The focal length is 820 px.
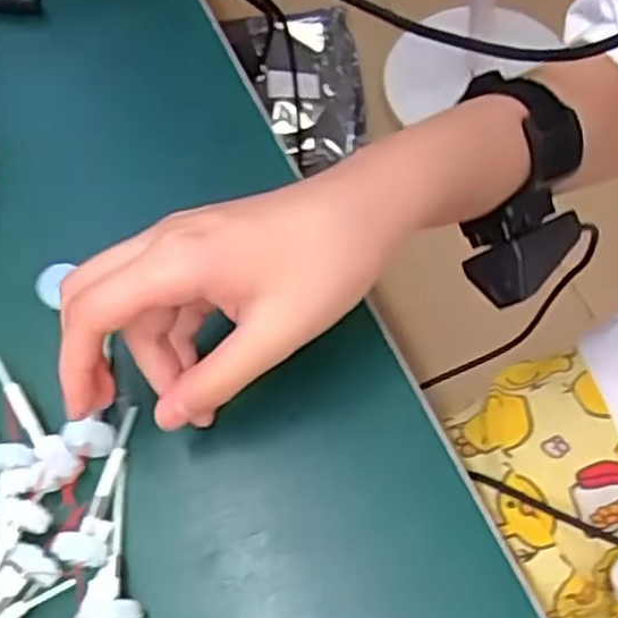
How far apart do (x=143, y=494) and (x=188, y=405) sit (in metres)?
0.048

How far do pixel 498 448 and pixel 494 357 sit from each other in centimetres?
15.5

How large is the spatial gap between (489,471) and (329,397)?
160mm

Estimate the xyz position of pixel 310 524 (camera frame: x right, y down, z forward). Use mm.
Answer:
(0, 87, 326)

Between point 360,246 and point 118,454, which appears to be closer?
point 360,246

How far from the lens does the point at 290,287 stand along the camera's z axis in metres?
0.302

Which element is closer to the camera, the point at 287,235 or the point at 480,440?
the point at 287,235

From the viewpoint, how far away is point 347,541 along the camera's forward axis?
32.2 cm

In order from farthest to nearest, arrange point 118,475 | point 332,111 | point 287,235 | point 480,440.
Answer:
point 332,111
point 480,440
point 118,475
point 287,235

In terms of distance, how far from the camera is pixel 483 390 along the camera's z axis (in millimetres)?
614

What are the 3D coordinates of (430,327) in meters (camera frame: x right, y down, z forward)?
(0.093, 0.014, 0.624)

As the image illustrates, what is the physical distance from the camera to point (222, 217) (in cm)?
29.8

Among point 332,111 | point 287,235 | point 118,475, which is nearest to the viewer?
point 287,235

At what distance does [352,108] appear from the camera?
1395 millimetres

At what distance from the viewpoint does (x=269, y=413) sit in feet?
1.137

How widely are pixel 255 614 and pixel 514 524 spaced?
19.2cm

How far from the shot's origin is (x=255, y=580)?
12.39 inches

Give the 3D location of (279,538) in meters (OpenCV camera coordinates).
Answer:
(-0.012, 0.092, 0.323)

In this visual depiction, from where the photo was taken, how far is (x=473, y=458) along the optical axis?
470 millimetres

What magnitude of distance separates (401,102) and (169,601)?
1.054 metres

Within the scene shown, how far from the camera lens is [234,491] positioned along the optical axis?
0.334 meters

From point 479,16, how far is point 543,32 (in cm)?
10.9

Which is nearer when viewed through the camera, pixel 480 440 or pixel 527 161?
pixel 527 161
